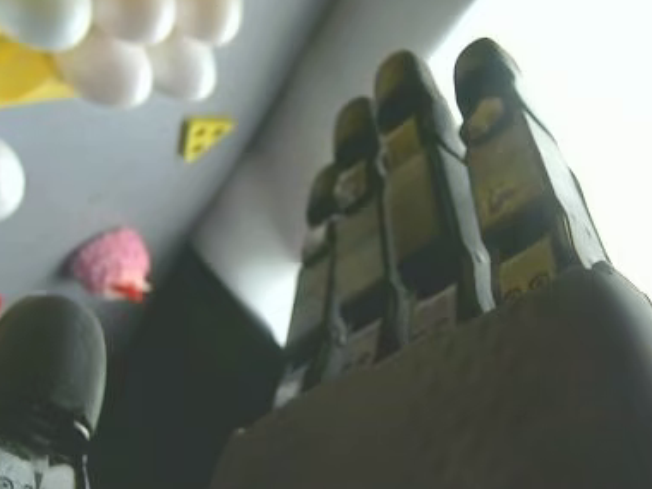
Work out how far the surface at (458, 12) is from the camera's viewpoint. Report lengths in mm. 386 mm
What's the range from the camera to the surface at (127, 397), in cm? 78.2 cm
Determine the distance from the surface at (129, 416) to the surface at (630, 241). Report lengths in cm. 67.2 cm
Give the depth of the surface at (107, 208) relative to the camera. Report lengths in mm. 453 mm
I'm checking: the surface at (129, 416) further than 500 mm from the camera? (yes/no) yes
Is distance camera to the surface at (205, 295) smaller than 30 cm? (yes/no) no
